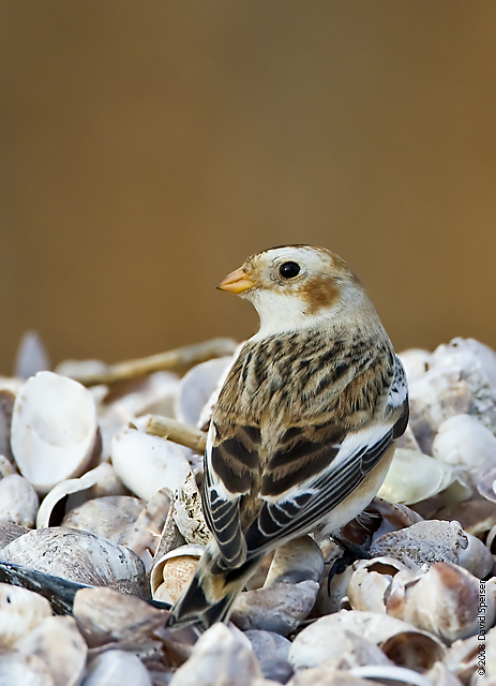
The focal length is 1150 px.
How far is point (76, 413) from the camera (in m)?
0.481
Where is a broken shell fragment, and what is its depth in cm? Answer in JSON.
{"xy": [367, 630], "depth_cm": 33.1}
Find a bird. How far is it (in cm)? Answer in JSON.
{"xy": [294, 422], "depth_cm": 38.1}
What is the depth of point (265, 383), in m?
0.404
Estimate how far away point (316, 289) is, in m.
0.442
